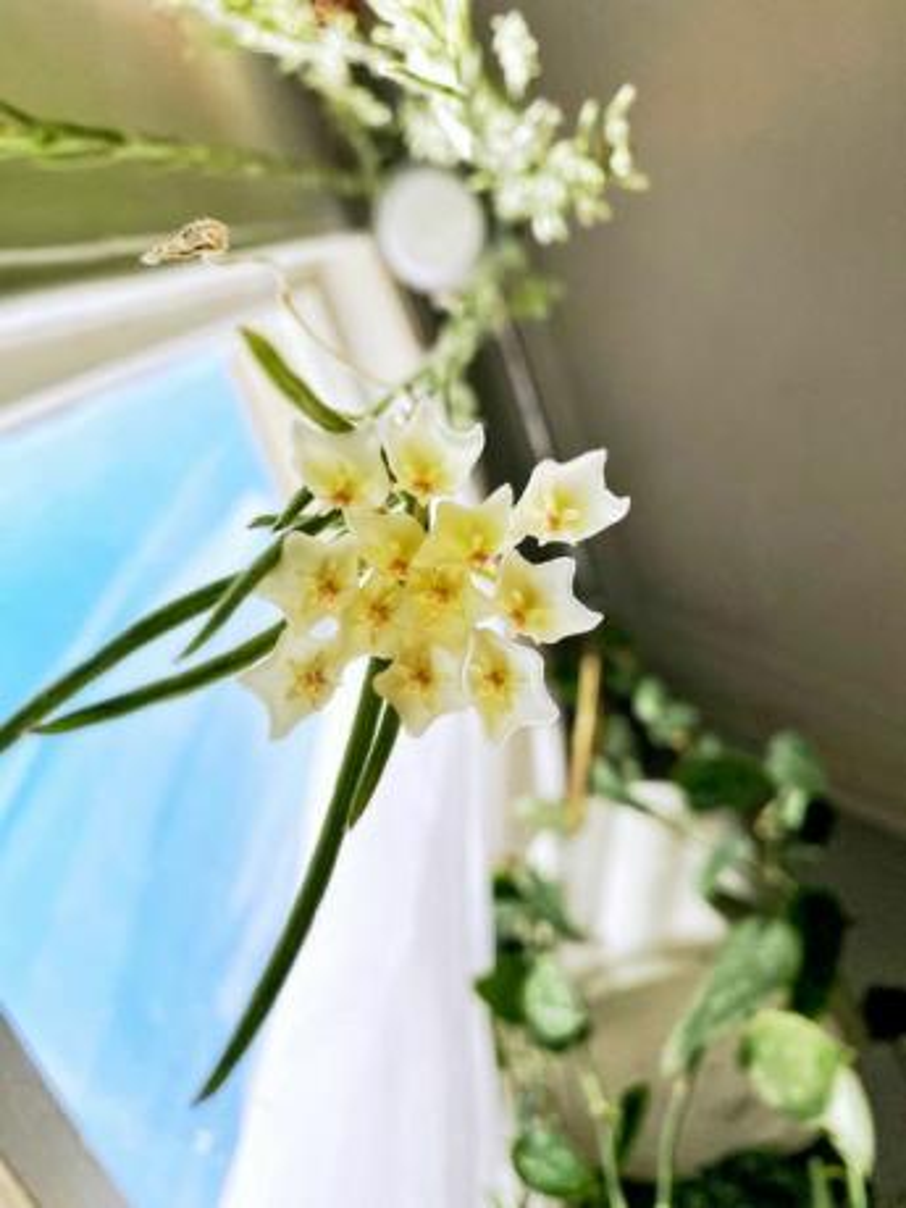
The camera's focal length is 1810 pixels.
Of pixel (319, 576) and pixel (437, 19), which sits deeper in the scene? pixel (437, 19)
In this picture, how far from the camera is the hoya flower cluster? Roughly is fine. 228 mm
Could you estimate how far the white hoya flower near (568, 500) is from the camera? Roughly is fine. 236 mm
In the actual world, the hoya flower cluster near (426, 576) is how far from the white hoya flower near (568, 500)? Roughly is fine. 22 mm
